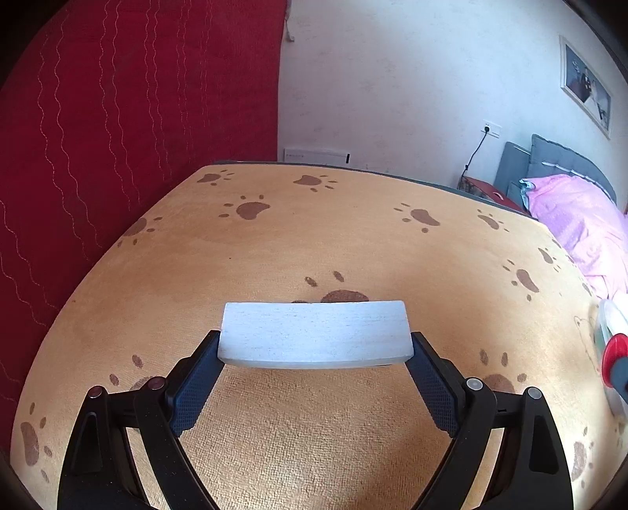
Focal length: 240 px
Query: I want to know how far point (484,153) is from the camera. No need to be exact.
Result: 122 cm
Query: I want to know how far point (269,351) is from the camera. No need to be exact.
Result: 10 cm
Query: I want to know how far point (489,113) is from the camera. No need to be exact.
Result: 103 cm
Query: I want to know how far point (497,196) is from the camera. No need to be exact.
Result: 109 cm
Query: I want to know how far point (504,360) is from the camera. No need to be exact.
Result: 14 cm
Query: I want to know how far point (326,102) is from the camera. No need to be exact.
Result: 118 cm
